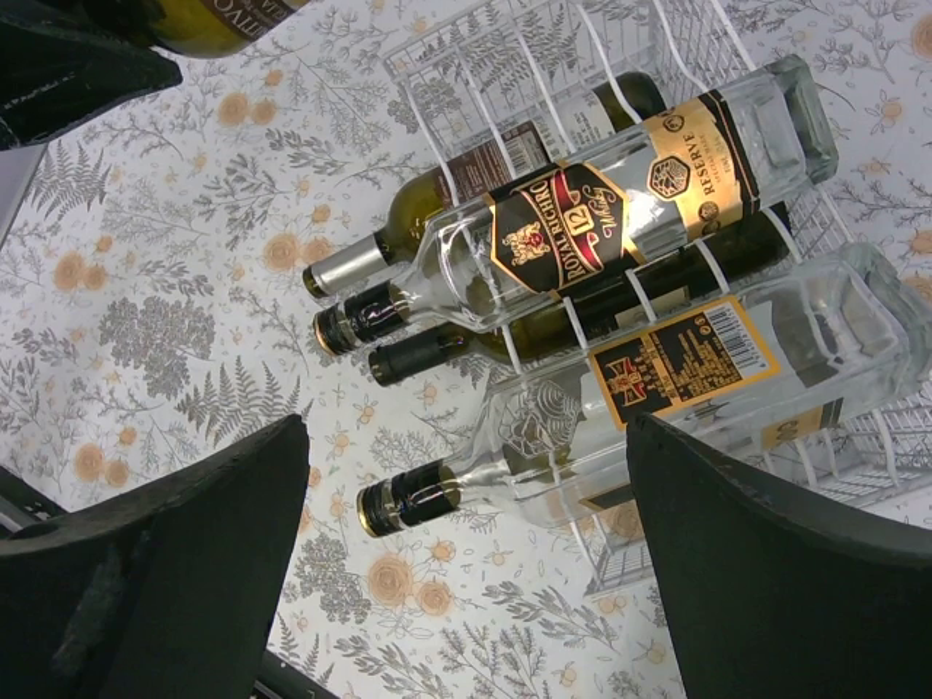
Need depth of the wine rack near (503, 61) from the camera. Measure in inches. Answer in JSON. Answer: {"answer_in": 20.8}
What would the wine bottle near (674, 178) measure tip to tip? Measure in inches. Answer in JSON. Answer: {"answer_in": 11.0}
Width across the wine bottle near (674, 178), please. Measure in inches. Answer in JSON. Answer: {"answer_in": 2.4}
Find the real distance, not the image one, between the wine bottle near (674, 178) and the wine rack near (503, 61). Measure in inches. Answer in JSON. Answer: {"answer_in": 12.9}
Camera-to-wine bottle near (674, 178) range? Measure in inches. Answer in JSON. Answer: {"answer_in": 10.6}
